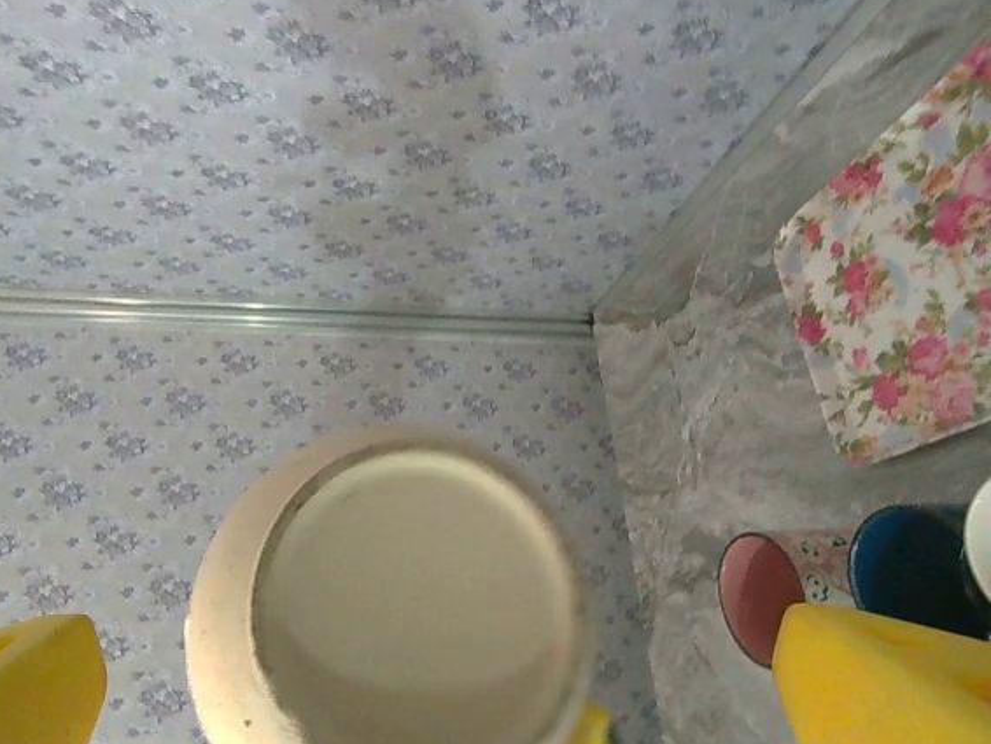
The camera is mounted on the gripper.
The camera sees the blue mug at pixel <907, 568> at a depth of 42 cm.
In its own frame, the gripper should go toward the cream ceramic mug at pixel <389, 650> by 1 cm to the left and 4 cm down.
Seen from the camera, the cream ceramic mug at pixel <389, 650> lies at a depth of 14 cm.
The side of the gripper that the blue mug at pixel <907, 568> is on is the right.
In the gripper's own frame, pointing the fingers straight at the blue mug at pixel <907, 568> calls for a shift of 29 cm to the right and 21 cm down.
